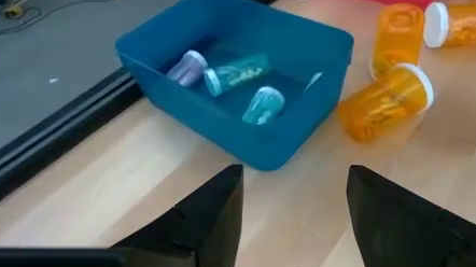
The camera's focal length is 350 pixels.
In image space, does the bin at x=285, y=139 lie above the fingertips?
yes

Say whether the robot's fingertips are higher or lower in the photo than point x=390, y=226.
higher

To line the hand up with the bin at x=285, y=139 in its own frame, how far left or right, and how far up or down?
right: 0.7 cm, down: 4.4 cm

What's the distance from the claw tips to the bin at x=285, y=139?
about 15.4 cm

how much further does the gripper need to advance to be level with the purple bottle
about 25.8 cm

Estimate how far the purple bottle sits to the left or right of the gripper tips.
left: 9.0 cm

